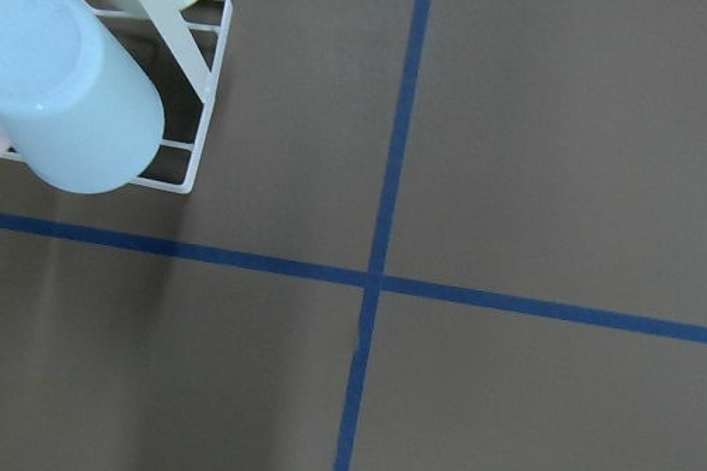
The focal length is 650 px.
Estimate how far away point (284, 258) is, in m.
0.41
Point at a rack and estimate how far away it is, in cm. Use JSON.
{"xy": [174, 28], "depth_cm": 33.4}
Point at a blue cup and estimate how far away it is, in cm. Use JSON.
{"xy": [74, 102], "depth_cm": 25.8}
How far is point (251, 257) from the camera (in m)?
0.41
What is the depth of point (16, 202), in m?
0.41
